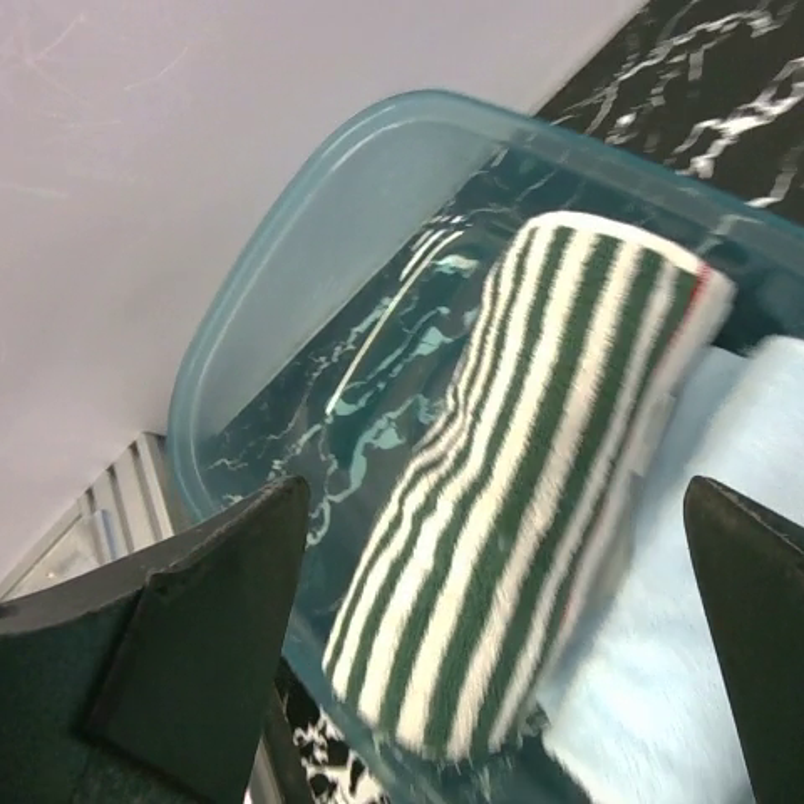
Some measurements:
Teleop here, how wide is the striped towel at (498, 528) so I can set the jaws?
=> approx. 8.7 cm
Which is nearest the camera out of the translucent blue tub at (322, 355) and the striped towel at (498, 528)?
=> the striped towel
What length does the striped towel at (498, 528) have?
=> approx. 19.1 cm
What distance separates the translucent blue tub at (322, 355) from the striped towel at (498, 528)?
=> approx. 25.1 cm
